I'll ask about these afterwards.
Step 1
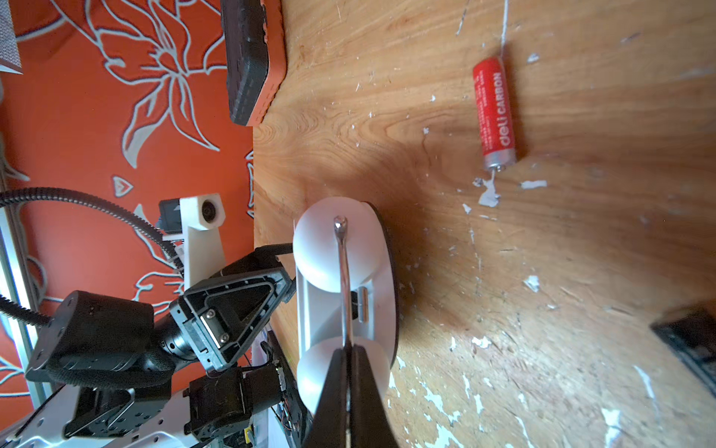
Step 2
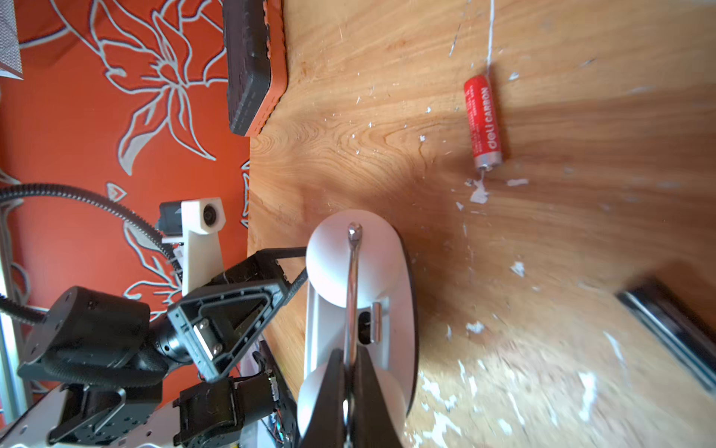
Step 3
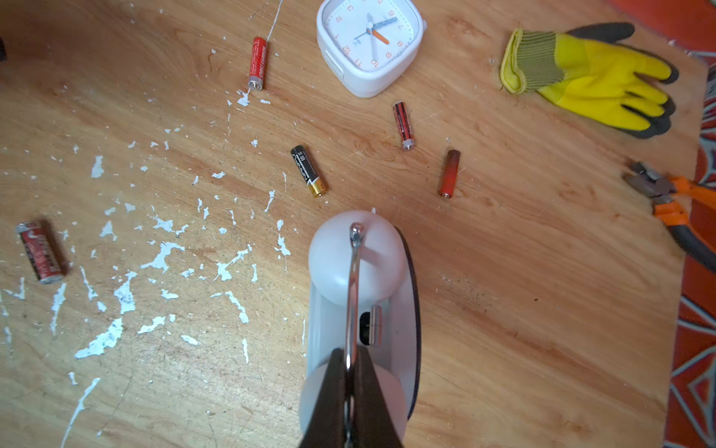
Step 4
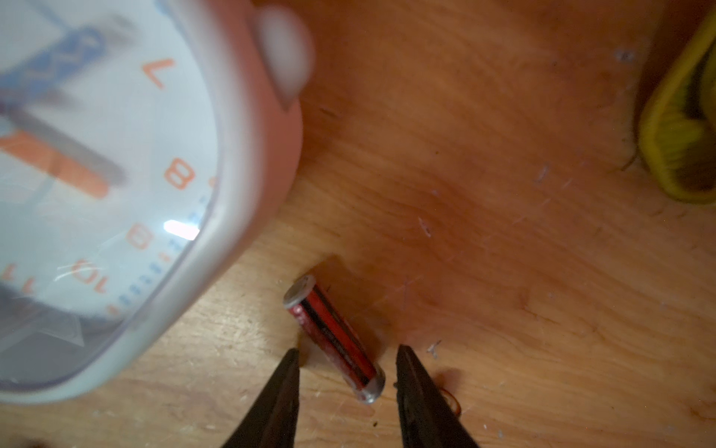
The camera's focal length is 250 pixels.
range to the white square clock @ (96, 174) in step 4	47 mm
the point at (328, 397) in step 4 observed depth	104 mm
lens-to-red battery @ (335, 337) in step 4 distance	87 mm
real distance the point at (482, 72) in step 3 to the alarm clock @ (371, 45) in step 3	151 mm
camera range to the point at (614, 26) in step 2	103 mm
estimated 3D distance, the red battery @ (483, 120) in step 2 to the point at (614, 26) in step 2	55 mm
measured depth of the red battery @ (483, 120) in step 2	136 mm
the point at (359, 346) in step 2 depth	96 mm
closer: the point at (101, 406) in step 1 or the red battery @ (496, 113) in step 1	The red battery @ (496, 113) in step 1
